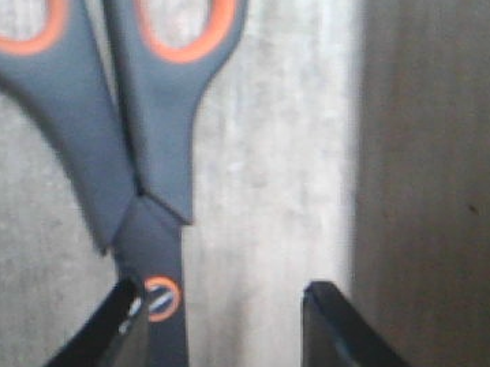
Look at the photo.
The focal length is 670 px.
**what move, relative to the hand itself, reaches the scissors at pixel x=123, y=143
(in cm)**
left: 2.7 centimetres, up: 1.8 centimetres, forward: 4.6 centimetres

